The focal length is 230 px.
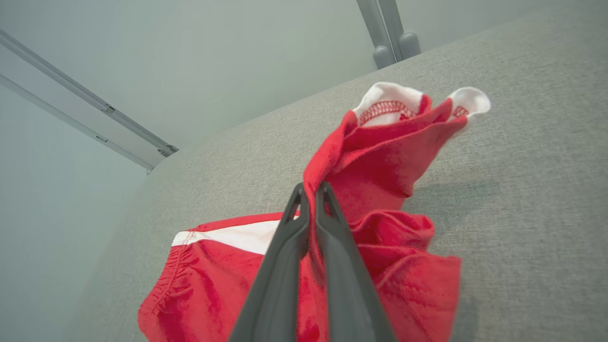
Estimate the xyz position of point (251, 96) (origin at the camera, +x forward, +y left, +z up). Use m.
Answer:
(0.768, 0.176, 0.244)

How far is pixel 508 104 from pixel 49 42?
1160mm

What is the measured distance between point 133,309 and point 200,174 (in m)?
0.220

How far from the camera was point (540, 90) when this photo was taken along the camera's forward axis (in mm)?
181

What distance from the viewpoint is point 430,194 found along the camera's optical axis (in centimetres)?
18.0

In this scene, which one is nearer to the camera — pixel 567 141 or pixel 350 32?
pixel 567 141

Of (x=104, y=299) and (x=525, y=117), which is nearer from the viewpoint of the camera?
(x=525, y=117)

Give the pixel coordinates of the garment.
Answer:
(380, 156)

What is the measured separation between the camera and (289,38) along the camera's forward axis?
59.2cm

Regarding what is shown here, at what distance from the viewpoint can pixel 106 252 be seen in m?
0.481

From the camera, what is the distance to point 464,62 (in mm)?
243

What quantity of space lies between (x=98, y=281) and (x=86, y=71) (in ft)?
2.481

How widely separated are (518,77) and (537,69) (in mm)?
16

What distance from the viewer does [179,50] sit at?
66.7 centimetres

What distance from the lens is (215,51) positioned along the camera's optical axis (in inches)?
25.73

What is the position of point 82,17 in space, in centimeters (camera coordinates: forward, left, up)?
(61.4, 62.5, 43.0)

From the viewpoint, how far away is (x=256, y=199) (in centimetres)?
28.6

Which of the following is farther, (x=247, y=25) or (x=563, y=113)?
(x=247, y=25)
